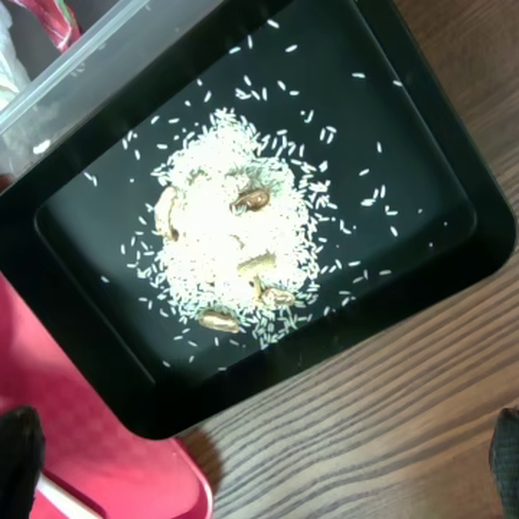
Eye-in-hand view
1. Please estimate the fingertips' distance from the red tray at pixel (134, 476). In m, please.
0.331
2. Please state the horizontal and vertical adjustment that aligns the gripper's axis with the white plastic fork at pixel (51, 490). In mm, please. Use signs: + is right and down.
[-178, 261]
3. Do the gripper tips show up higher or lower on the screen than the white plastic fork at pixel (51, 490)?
higher
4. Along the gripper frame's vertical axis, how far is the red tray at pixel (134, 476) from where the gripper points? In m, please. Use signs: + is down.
0.244
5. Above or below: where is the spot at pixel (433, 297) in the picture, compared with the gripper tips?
above
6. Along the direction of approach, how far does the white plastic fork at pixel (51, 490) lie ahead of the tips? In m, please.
0.194
